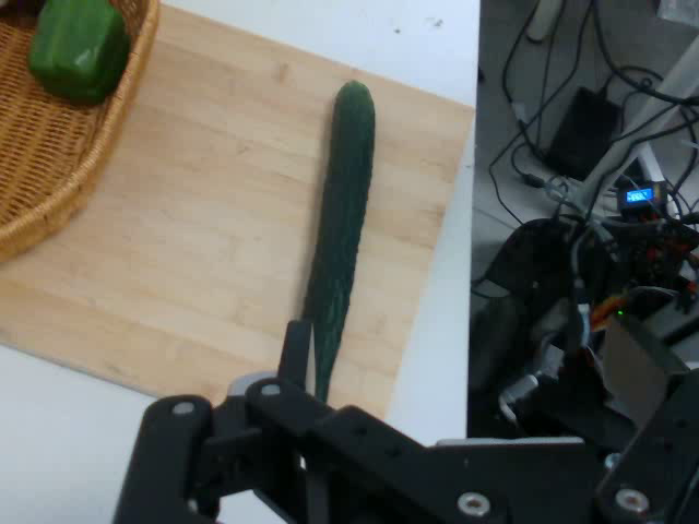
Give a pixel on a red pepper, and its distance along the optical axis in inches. I can't tell, because I don't see any red pepper.
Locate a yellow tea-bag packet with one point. I can't see the yellow tea-bag packet here.
What's the distance from my viewpoint to the surface at (533, 47)? Give it in inches. 76.4 inches
How far away does the wicker basket at (56, 175) sit from the point where this was shot? Give it in inches. 21.8 inches
Now find how far the long dark green cucumber at (340, 218) is from the surface at (265, 353). Give it in inches. 5.0 inches
